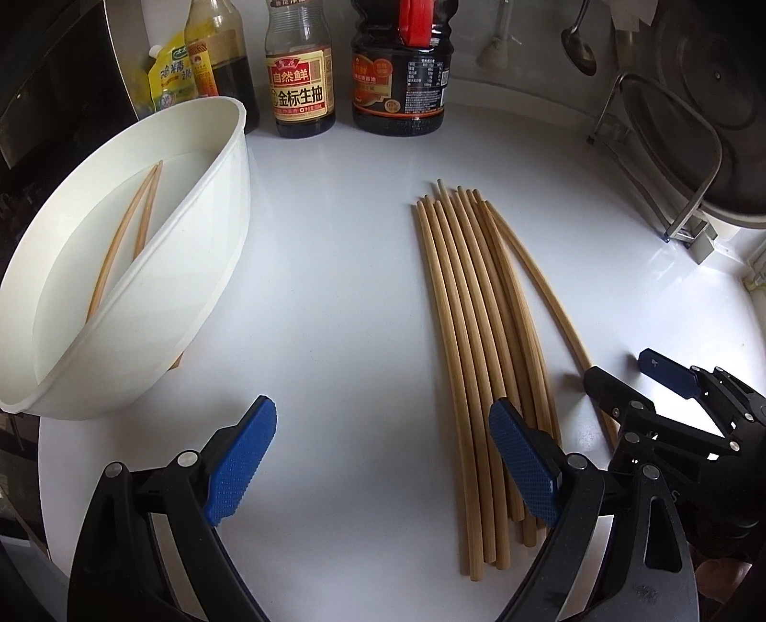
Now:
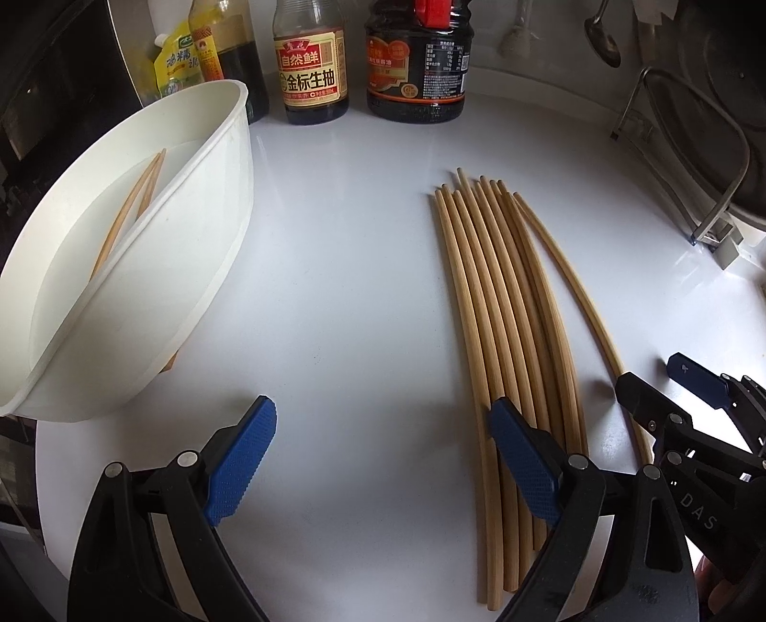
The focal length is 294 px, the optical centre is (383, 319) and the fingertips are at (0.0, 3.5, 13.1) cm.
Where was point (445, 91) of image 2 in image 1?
[426, 105]
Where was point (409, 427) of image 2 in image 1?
[394, 421]
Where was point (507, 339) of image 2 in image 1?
[481, 339]
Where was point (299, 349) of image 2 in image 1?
[295, 350]
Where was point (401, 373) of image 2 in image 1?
[387, 372]
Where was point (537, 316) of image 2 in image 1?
[509, 316]
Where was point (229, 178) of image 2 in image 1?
[232, 194]
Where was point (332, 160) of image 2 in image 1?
[320, 172]
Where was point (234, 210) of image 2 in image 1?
[236, 222]
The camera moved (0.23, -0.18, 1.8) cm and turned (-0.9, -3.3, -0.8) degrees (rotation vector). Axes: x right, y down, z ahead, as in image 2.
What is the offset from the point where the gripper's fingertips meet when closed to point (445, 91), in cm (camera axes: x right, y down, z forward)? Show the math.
Same point in image 1: (426, 105)
Lens distortion: too large to triangulate
Depth by eye ~ 20.2 cm
Right of the camera ~ 5.7 cm
Down from the camera ~ -20.7 cm
Offset = (right, down, depth) - fingertips = (5.7, -20.7, 20.2) - (0.0, 3.5, 13.1) = (5.7, -24.2, 7.1) cm
Would the fingertips close on that exact spot? no
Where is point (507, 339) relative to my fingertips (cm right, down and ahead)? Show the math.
Same point in image 1: (481, 339)
Lens distortion: small
Corrected for the turn = (481, 339) rotated by (0.9, 3.3, 0.8) degrees = (500, 336)
Disparity in x = 500 - 507 = -7 px, too small to triangulate
Depth by eye ~ 13.3 cm
Right of the camera ~ 6.0 cm
Down from the camera ~ 1.0 cm
Offset = (right, down, depth) - fingertips = (6.0, 1.0, 13.3) - (0.0, 3.5, 13.1) = (6.0, -2.5, 0.2) cm
Would the fingertips close on that exact spot? no
